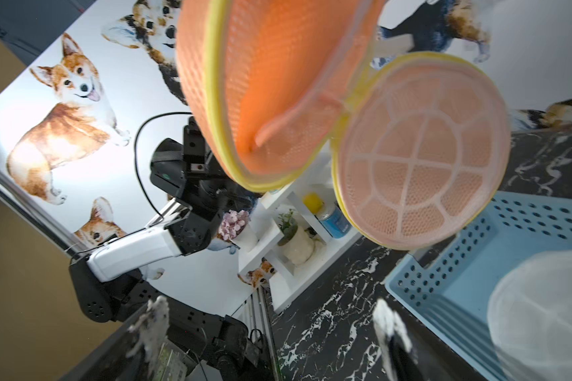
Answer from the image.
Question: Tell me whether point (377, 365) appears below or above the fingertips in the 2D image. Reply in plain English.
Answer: Point (377, 365) appears below the fingertips in the 2D image.

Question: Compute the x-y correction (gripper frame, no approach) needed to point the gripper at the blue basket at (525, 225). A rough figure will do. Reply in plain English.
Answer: The alignment correction needed for the blue basket at (525, 225) in the end effector's frame is 362 mm to the right and 103 mm down.

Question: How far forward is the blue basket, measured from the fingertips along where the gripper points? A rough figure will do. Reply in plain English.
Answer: About 202 mm, forward only.

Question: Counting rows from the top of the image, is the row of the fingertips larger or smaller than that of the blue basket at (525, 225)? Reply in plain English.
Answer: The row number is larger for the fingertips.

